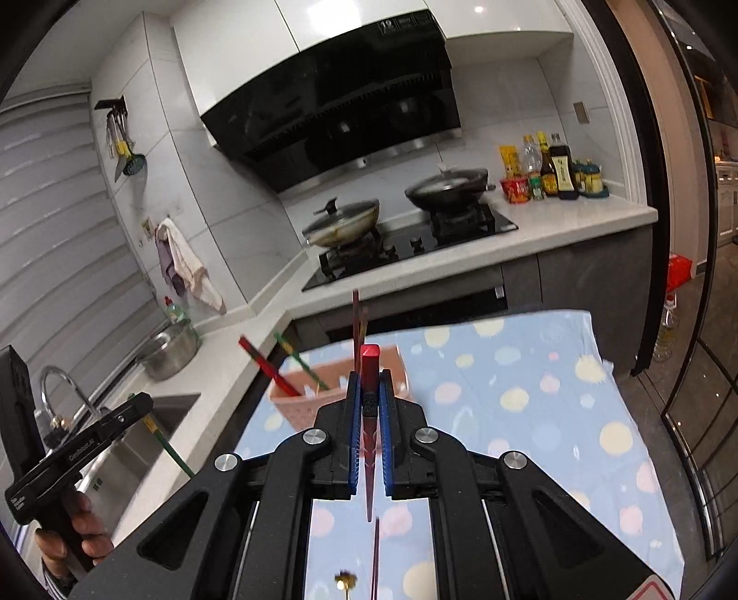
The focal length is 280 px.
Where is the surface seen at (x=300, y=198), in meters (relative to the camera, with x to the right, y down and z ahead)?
(-0.342, -0.547, 1.300)

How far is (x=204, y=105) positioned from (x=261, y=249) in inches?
25.98

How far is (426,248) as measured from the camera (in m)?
0.90

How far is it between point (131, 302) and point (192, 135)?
2.266 feet

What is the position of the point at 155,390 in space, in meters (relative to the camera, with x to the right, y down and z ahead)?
(-0.738, 0.274, 0.749)

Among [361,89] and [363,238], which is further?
[363,238]

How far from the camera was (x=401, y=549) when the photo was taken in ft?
0.82

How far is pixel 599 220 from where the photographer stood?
2.057 feet

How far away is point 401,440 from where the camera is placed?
75 mm

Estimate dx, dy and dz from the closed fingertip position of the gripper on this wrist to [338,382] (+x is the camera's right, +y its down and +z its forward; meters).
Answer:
(-0.048, 0.068, 0.278)

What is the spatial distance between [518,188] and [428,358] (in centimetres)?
87.0

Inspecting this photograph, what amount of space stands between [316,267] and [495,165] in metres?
0.94

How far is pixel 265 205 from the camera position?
116.9cm

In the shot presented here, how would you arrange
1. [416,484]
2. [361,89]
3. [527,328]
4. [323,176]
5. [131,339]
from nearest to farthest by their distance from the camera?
[416,484] < [527,328] < [361,89] < [131,339] < [323,176]

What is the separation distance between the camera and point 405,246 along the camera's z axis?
3.247 ft

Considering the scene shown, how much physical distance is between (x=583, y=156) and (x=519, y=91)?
0.41 meters

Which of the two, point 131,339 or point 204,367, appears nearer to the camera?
point 204,367

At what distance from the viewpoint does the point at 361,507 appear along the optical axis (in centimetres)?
31.8

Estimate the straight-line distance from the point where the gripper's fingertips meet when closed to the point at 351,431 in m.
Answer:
0.05

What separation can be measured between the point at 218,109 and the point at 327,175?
1.885 ft

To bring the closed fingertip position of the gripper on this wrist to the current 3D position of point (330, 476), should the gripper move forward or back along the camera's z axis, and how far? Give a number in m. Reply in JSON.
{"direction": "back", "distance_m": 0.066}

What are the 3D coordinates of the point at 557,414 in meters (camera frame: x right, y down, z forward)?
(0.264, 0.147, 0.323)

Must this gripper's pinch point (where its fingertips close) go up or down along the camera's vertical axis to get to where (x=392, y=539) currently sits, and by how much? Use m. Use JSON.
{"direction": "down", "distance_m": 0.241}

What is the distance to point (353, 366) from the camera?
390 mm

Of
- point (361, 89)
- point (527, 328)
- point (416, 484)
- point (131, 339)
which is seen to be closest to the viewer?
point (416, 484)

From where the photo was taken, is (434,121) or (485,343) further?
(434,121)

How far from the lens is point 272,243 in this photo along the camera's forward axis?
1169mm
